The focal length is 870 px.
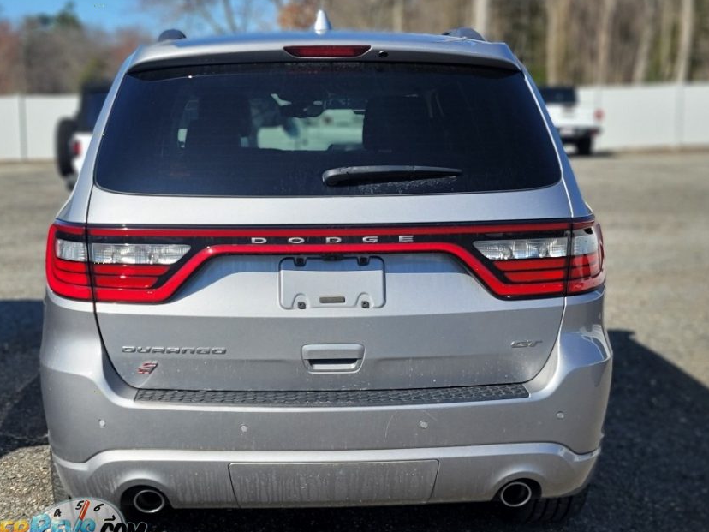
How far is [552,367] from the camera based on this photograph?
2782 mm

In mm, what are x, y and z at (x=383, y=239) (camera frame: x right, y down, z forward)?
(87, -81, 2648)

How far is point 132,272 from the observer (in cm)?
264

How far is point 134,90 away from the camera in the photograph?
114 inches

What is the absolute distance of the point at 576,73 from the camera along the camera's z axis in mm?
62813

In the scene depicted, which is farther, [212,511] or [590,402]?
[212,511]

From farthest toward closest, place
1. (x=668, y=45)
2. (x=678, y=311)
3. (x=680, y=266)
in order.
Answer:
(x=668, y=45) → (x=680, y=266) → (x=678, y=311)

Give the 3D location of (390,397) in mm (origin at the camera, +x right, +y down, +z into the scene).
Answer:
(113, 409, 2699)

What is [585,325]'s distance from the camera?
284 cm

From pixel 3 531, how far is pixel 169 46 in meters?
1.99

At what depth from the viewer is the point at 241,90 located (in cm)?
291

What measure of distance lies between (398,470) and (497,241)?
776 millimetres

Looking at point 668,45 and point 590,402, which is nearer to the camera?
point 590,402

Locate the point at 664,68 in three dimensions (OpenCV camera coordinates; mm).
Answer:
(20254, -12890, 57535)

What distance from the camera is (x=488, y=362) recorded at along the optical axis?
2743 mm

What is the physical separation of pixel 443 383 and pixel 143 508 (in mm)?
1043

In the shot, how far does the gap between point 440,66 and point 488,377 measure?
1065 mm

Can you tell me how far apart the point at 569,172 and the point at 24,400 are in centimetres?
326

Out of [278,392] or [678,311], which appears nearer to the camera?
[278,392]

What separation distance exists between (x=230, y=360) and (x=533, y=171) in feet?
3.76

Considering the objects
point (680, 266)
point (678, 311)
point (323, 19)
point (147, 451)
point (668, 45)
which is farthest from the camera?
point (668, 45)

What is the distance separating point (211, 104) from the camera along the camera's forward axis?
114 inches

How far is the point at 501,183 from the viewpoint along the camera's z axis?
9.16ft
